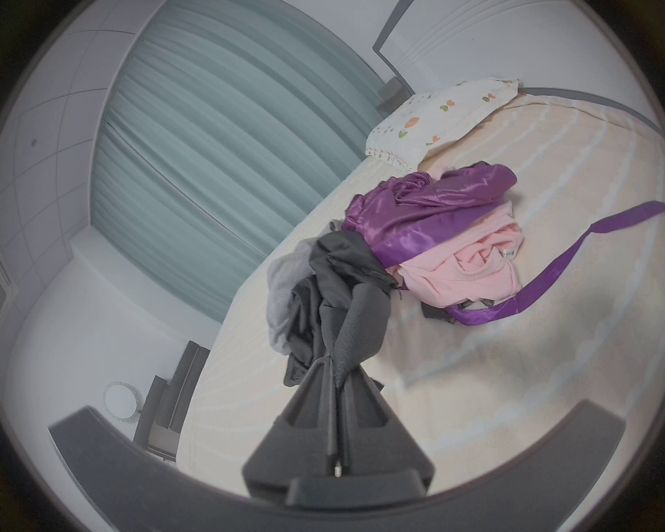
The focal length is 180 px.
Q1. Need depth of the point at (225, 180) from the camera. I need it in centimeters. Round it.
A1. 124

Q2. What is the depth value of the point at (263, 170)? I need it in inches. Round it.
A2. 48

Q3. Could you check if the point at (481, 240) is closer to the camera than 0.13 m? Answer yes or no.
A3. No

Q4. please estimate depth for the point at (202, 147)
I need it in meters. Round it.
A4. 1.06

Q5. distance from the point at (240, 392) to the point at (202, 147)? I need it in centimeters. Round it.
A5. 163

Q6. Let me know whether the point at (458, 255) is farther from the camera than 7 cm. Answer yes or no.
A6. Yes

